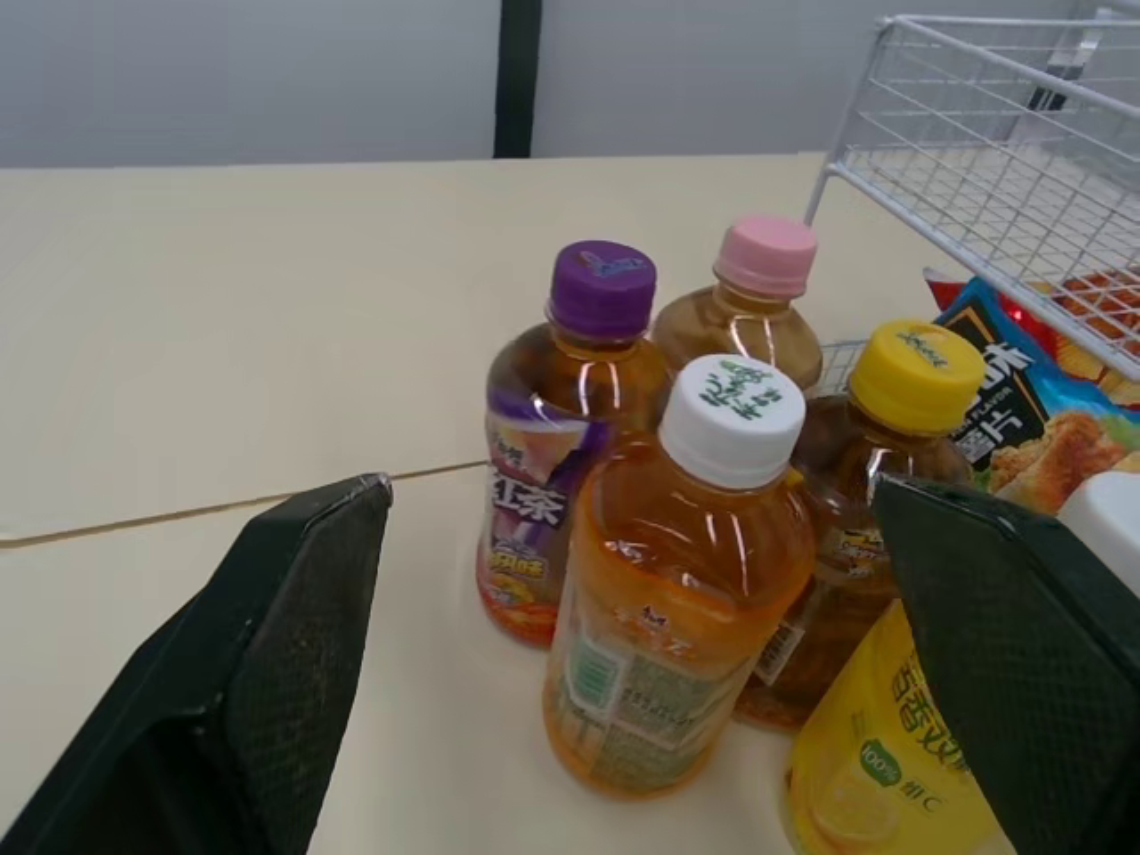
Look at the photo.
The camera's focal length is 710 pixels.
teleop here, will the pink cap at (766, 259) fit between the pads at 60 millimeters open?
Yes
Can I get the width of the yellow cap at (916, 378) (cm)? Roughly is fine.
About 3 centimeters
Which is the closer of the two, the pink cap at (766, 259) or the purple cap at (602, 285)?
The purple cap
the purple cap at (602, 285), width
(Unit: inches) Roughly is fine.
About 1 inch
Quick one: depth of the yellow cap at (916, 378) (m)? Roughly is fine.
About 0.17 meters
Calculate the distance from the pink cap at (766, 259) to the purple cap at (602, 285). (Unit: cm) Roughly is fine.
About 6 centimeters
